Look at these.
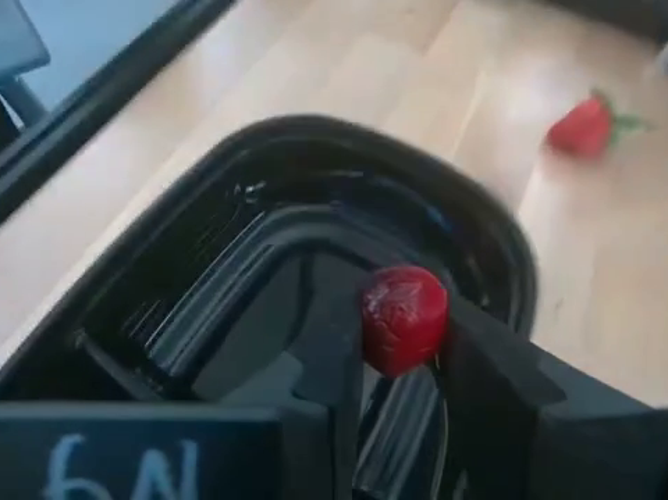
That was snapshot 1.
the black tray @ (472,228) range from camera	20 cm.
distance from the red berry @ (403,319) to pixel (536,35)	33 cm.
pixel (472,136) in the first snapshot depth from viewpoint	28 cm.
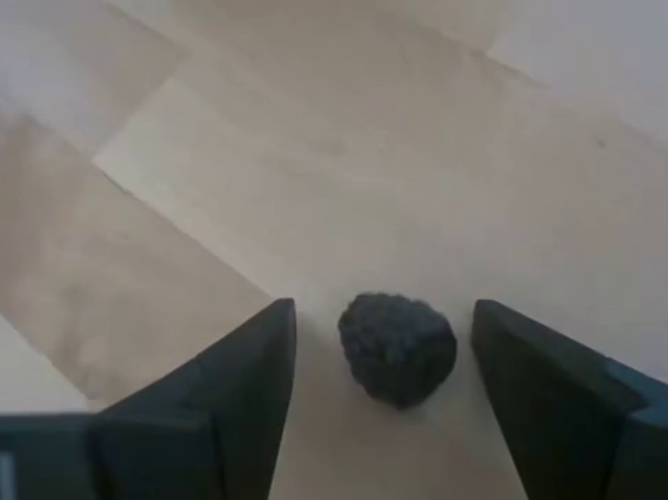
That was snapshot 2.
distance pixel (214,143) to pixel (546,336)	11 cm.
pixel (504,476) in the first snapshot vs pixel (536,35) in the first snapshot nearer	Pixel (504,476) in the first snapshot.
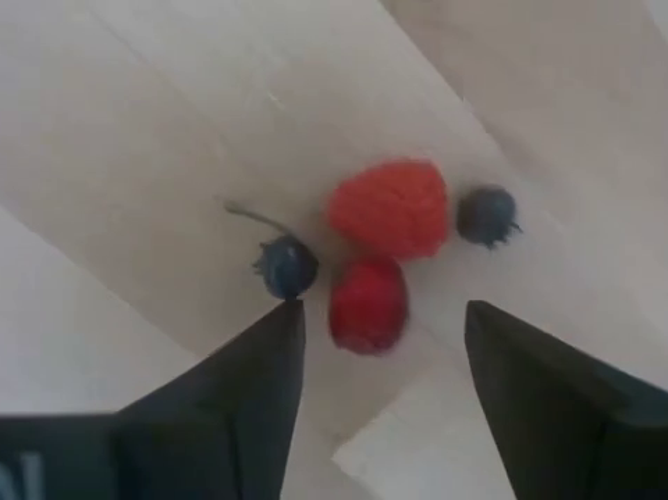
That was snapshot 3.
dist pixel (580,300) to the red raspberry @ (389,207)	7 cm.
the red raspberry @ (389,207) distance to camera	10 cm.
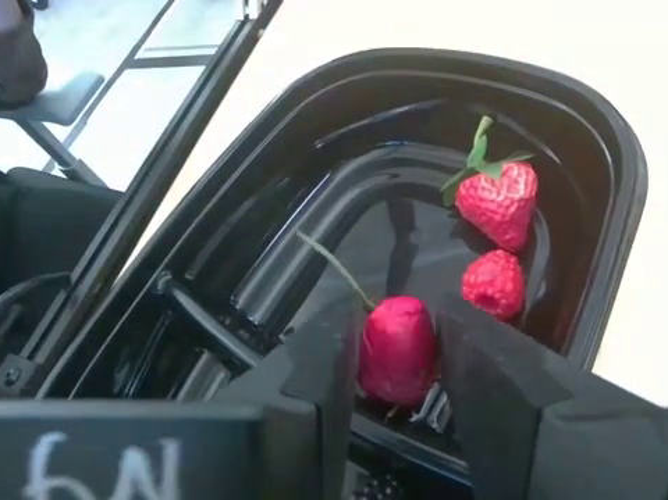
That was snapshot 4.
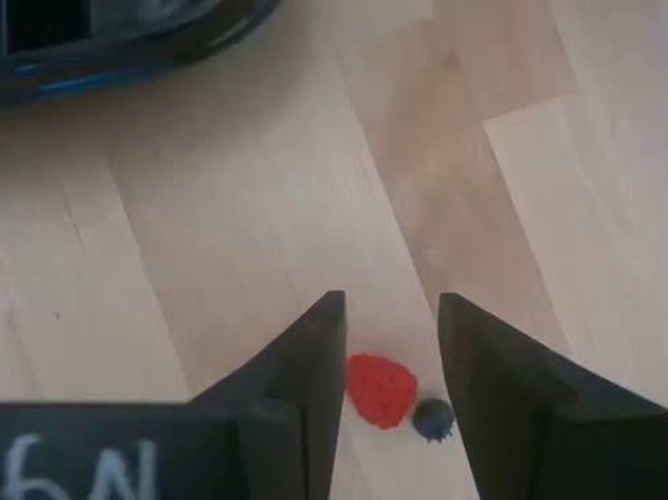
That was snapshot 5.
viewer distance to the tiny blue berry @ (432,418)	16 cm.
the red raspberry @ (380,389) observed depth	16 cm.
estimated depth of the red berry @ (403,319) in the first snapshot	9 cm.
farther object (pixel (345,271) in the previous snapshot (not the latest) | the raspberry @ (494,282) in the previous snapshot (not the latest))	Pixel (345,271) in the previous snapshot (not the latest).
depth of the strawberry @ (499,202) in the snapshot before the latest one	18 cm.
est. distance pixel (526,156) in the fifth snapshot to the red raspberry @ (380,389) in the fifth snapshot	11 cm.
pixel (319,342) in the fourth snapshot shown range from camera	8 cm.
